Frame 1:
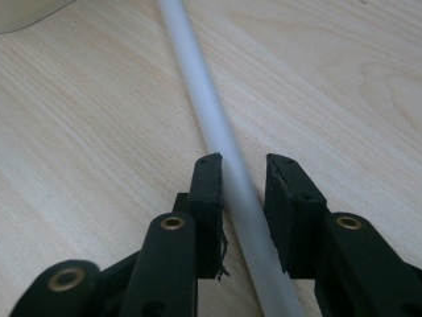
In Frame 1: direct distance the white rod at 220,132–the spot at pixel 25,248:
8.6 centimeters
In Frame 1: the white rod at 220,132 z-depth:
11.2 centimeters
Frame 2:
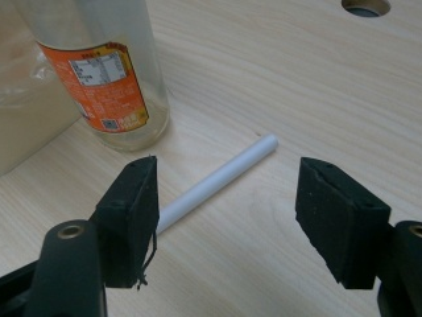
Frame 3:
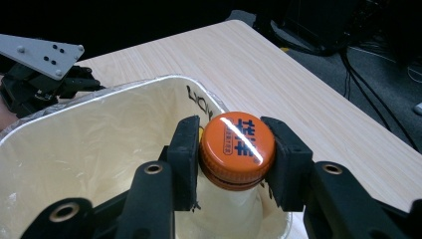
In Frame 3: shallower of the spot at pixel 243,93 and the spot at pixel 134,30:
the spot at pixel 243,93
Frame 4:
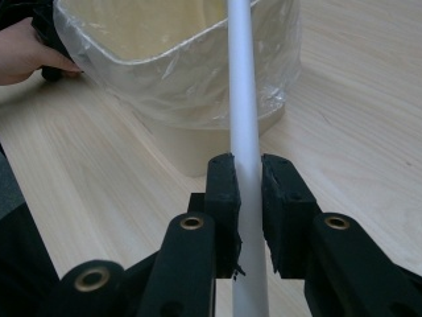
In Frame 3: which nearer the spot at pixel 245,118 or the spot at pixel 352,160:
the spot at pixel 245,118
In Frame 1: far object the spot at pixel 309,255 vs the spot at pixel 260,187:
the spot at pixel 260,187
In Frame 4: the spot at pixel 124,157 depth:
32.1 centimeters
